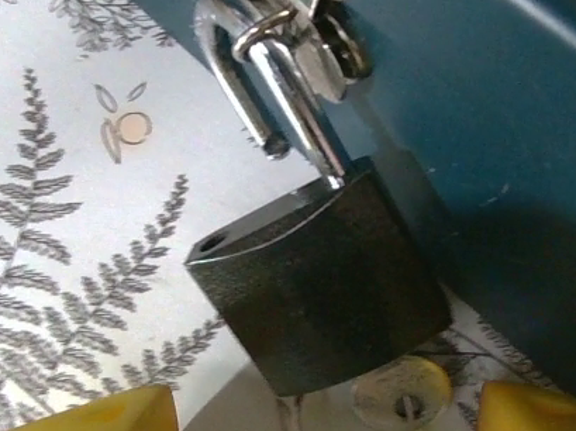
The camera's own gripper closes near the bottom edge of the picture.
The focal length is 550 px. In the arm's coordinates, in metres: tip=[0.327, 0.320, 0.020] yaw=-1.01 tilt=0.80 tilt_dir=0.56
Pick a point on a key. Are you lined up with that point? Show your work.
Key: pixel (406, 390)
Where the gripper would land if lowered straight down: (329, 411)
Error right in the image ~ 0.014 m
Error up in the image ~ 0.003 m
Image right, in the arm's axes = (cos(yaw), sin(yaw)) = (cos(-1.01), sin(-1.01)) = (0.532, -0.847)
Image up, in the arm's axes = (-sin(yaw), cos(yaw)) = (0.847, 0.532)
Move = error right * image right + error up * image up = 0.014 * (0.532, -0.847) + 0.003 * (0.847, 0.532) = (0.010, -0.010) m
New position = tip + move = (0.327, 0.320) + (0.010, -0.010) = (0.337, 0.310) m
Distance to move = sqrt(0.010**2 + (-0.010)**2) = 0.014 m
Lined up (within 0.02 m)? 0.014 < 0.02, so yes
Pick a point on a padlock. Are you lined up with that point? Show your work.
Padlock: pixel (318, 288)
Where the gripper would land if lowered straight down: (329, 411)
Error right in the image ~ -0.002 m
Error up in the image ~ 0.016 m
Image right, in the arm's axes = (cos(yaw), sin(yaw)) = (cos(-1.01), sin(-1.01)) = (0.532, -0.847)
Image up, in the arm's axes = (-sin(yaw), cos(yaw)) = (0.847, 0.532)
Move = error right * image right + error up * image up = -0.002 * (0.532, -0.847) + 0.016 * (0.847, 0.532) = (0.012, 0.010) m
New position = tip + move = (0.327, 0.320) + (0.012, 0.010) = (0.339, 0.330) m
Distance to move = sqrt(0.012**2 + 0.010**2) = 0.016 m
Lined up (within 0.02 m)? 0.016 < 0.02, so yes
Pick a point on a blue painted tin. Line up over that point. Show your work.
Blue painted tin: pixel (544, 48)
Where the gripper would land if lowered straight down: (329, 411)
Error right in the image ~ 0.019 m
Error up in the image ~ 0.030 m
Image right, in the arm's axes = (cos(yaw), sin(yaw)) = (cos(-1.01), sin(-1.01)) = (0.532, -0.847)
Image up, in the arm's axes = (-sin(yaw), cos(yaw)) = (0.847, 0.532)
Move = error right * image right + error up * image up = 0.019 * (0.532, -0.847) + 0.030 * (0.847, 0.532) = (0.036, 0.000) m
New position = tip + move = (0.327, 0.320) + (0.036, 0.000) = (0.363, 0.320) m
Distance to move = sqrt(0.036**2 + 0.000**2) = 0.036 m
Lined up already (within 0.02 m)? 0.036 >= 0.02, so no
